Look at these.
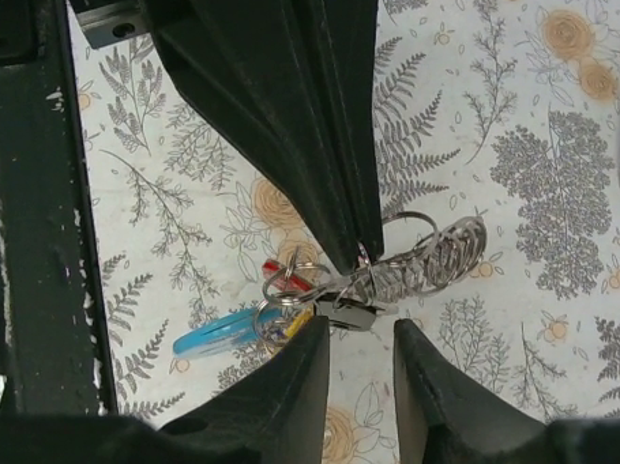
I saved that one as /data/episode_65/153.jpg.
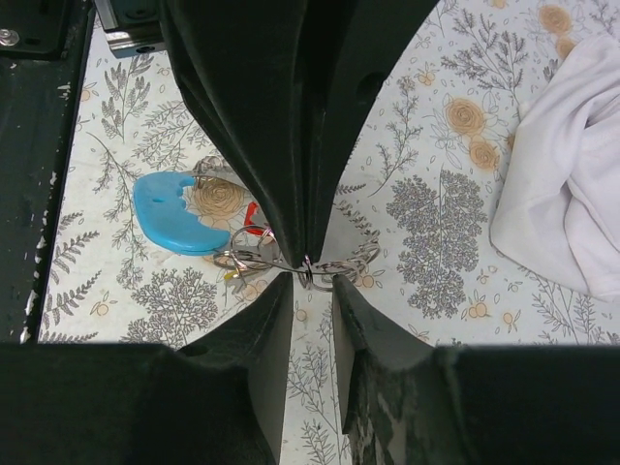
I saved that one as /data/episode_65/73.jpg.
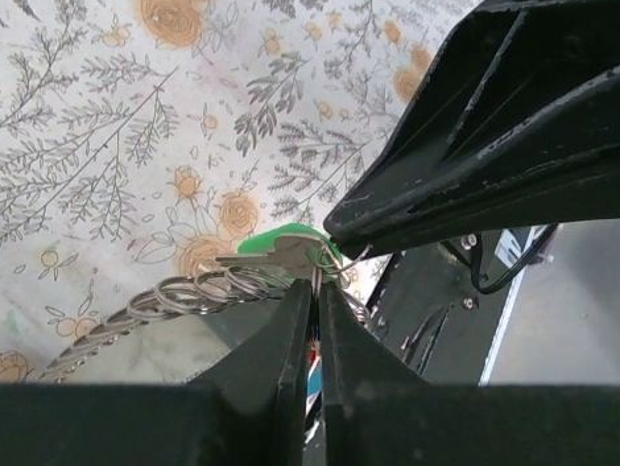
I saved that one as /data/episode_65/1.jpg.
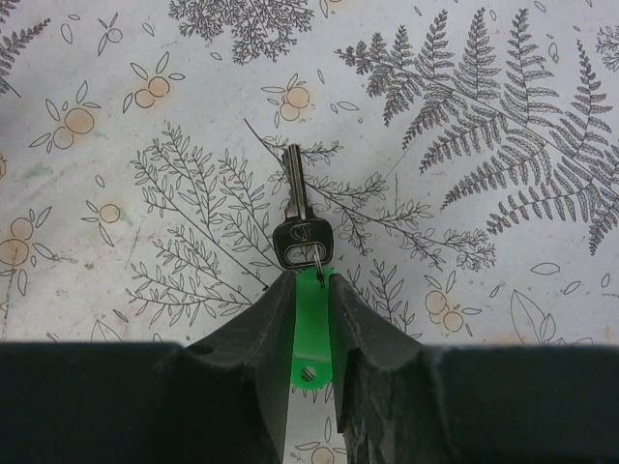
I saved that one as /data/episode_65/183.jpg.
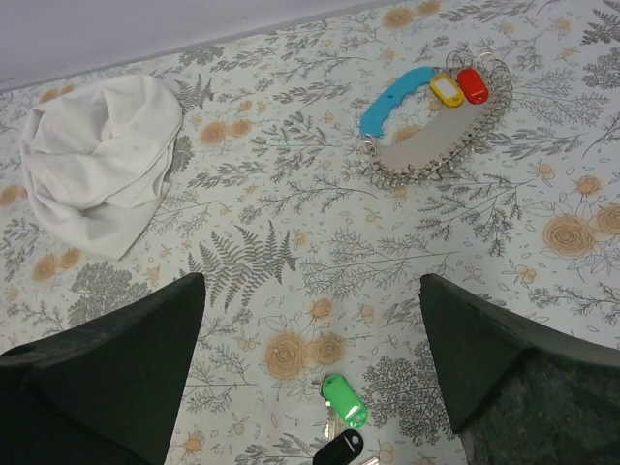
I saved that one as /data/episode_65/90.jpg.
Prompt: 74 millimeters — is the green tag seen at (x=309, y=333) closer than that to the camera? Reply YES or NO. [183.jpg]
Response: NO

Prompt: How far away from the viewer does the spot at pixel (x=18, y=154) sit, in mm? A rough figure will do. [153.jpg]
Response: About 334 millimeters.

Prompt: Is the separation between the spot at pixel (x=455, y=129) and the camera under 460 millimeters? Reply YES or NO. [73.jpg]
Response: YES

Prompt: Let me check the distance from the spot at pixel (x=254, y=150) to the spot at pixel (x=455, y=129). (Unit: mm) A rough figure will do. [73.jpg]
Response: Estimated: 301 millimeters.

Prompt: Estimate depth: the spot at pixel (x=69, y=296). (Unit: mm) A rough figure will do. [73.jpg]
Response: Somewhere near 259 millimeters.

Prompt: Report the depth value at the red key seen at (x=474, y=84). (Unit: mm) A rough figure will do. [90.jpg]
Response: About 412 millimeters.

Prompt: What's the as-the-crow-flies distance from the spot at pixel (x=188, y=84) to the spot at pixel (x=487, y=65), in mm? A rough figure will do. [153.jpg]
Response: The distance is about 265 millimeters.

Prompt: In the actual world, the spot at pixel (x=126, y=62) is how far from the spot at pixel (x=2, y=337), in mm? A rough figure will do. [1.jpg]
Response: ~173 millimeters

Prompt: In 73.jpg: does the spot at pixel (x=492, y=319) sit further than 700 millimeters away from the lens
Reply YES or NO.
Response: NO

